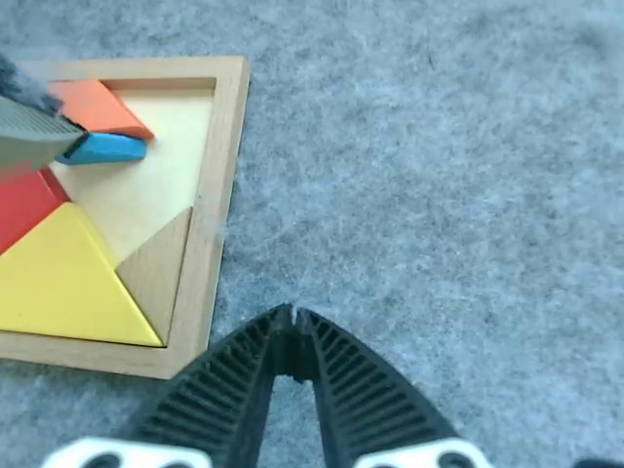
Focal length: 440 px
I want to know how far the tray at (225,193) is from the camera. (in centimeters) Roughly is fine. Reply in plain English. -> From where the picture was taken, the tray at (225,193) is about 16 cm away.
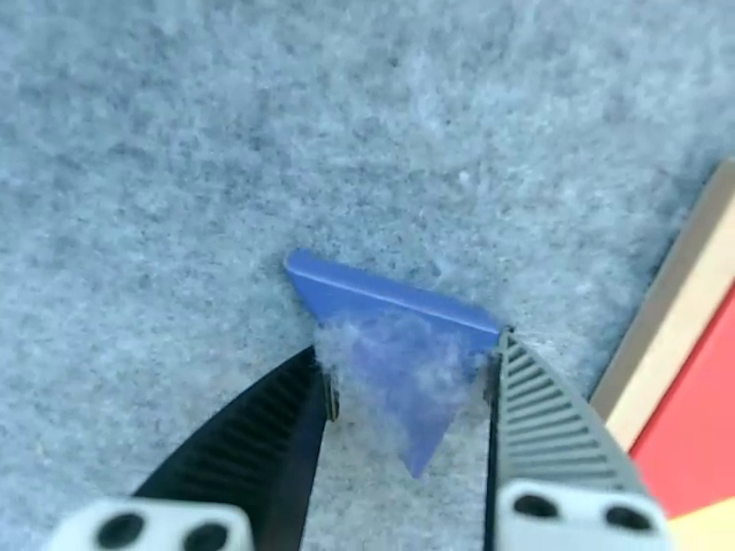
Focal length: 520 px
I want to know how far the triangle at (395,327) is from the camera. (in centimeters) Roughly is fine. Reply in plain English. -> From where the picture was taken, the triangle at (395,327) is about 11 cm away.
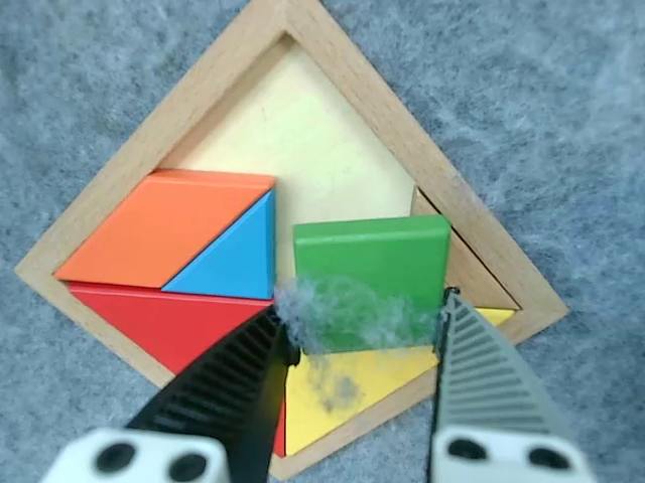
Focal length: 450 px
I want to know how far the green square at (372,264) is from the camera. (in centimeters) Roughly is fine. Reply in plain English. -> From where the picture was taken, the green square at (372,264) is about 10 cm away.
